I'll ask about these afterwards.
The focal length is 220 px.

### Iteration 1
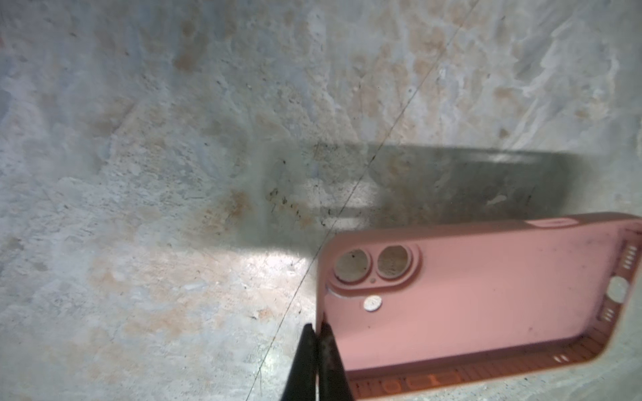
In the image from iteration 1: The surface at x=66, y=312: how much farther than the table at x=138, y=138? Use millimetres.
22 millimeters.


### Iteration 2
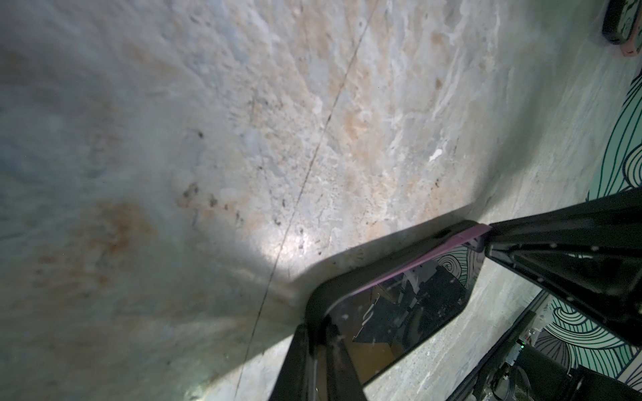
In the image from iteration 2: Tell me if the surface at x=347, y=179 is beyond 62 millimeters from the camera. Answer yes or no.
Yes.

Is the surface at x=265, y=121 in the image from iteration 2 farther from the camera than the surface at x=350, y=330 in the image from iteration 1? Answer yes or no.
No.

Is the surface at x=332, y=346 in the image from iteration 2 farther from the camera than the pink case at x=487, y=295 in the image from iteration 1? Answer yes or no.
No.

